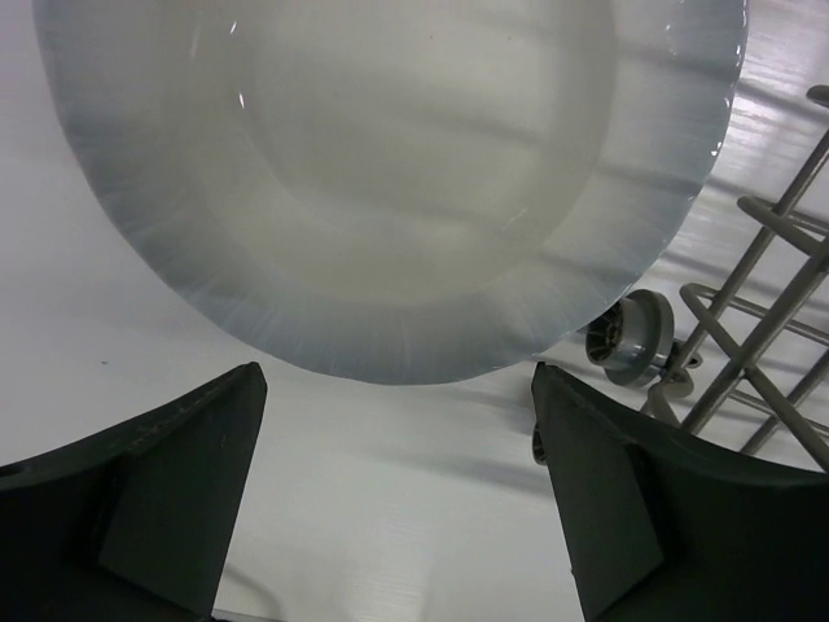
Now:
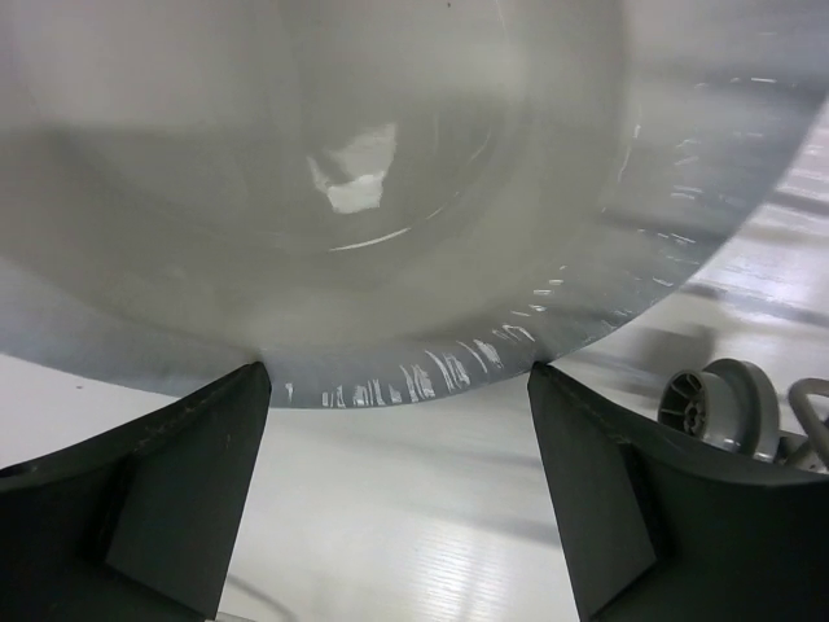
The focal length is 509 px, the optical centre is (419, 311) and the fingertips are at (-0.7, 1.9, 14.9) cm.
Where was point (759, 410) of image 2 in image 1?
[661, 321]
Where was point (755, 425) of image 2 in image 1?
[656, 334]
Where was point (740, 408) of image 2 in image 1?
[646, 322]
